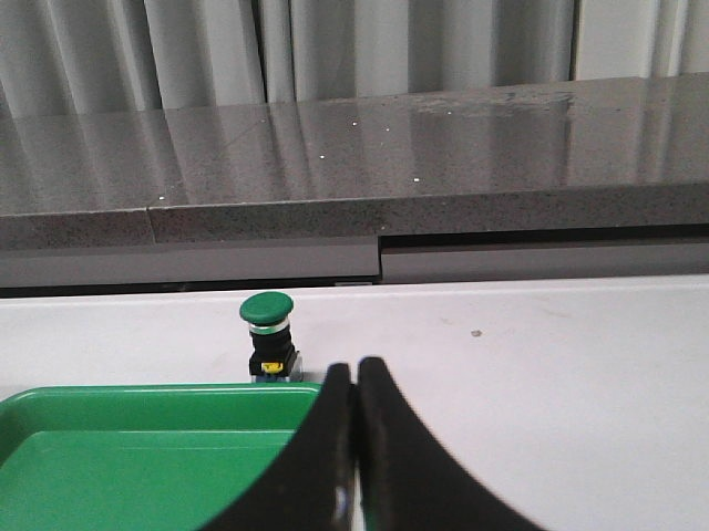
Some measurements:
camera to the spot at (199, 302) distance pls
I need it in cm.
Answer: approx. 56.3 centimetres
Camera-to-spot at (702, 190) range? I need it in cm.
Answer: approx. 48.4 centimetres
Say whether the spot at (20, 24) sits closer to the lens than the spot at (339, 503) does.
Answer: no
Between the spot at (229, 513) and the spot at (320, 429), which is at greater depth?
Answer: the spot at (320, 429)
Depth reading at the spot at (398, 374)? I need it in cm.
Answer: approx. 42.9 centimetres
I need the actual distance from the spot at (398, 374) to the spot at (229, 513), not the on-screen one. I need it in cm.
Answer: approx. 37.4 centimetres
